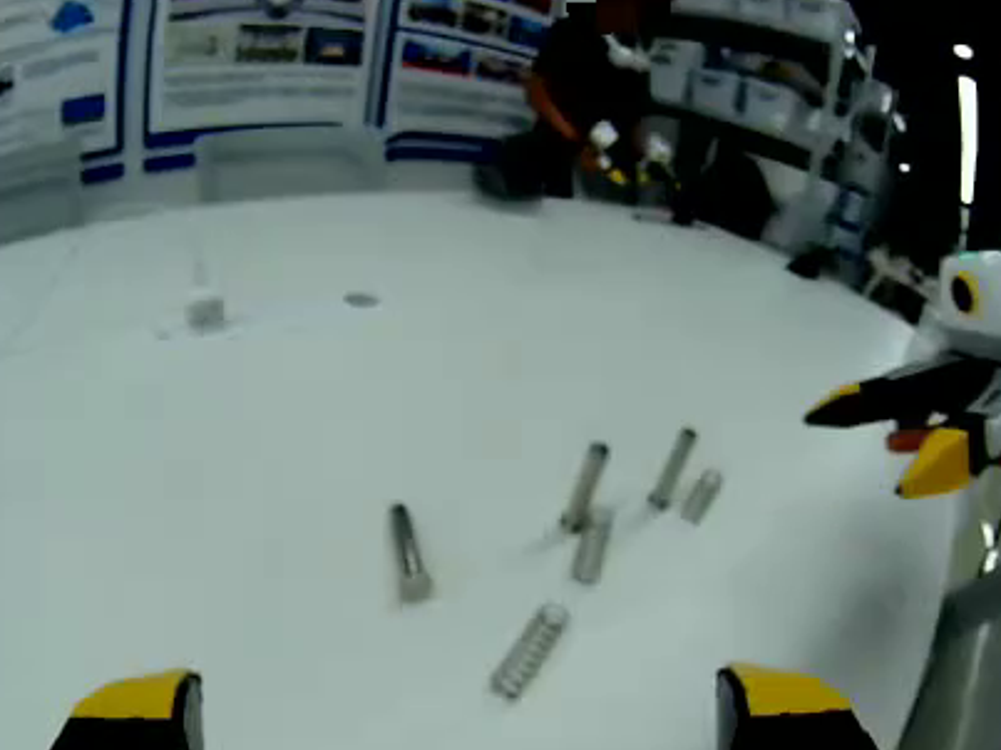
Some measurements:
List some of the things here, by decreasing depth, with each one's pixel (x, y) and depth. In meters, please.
- white storage bin: [674, 63], 2.074 m
- white storage bin: [716, 93], 1.976 m
- white storage bin: [768, 108], 1.783 m
- grey plastic chair: [239, 165], 0.890 m
- metal bolt: [661, 495], 0.322 m
- metal bolt: [575, 515], 0.295 m
- metal bolt: [416, 584], 0.252 m
- metal spring: [522, 664], 0.221 m

